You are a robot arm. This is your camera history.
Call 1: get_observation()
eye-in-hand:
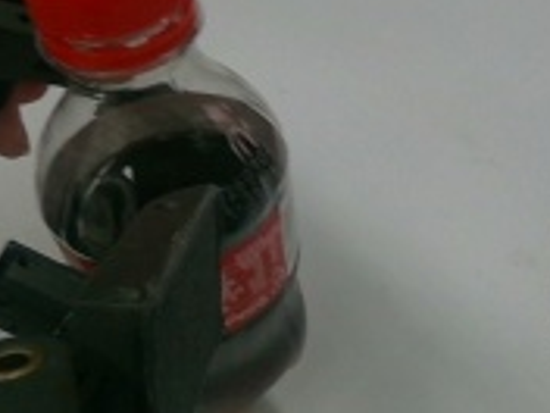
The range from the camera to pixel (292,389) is 10.6 in.
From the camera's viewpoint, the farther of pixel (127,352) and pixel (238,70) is pixel (238,70).
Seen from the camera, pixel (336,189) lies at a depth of 12.9 in.
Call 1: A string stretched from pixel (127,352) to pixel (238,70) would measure 13.1 in.
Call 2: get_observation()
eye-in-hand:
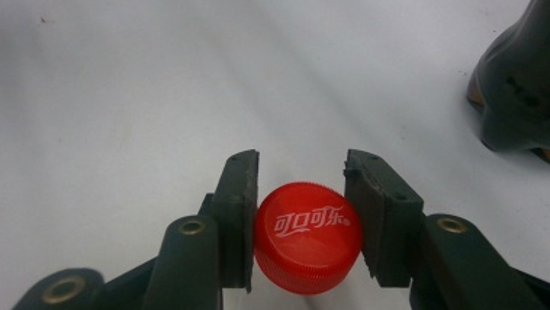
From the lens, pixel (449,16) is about 6.8 in away.
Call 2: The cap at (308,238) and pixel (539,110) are 4.1 in apart.
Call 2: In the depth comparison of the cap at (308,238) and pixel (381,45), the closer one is the cap at (308,238).
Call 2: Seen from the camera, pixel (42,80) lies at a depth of 6.6 in.
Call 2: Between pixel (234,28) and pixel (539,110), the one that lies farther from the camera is pixel (234,28).
